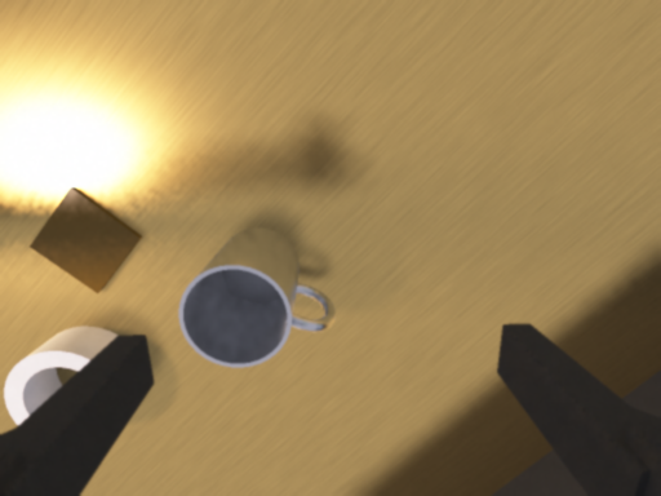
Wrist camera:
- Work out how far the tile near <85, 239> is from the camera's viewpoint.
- 36.4 cm.
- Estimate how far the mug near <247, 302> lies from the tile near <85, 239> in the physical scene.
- 16.1 cm.
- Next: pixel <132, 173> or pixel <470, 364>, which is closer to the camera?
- Pixel <132, 173>.
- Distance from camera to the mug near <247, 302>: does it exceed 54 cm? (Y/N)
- N.
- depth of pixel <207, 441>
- 43.8 cm.
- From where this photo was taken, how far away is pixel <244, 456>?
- 44.5 cm.
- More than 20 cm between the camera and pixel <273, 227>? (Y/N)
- Y.
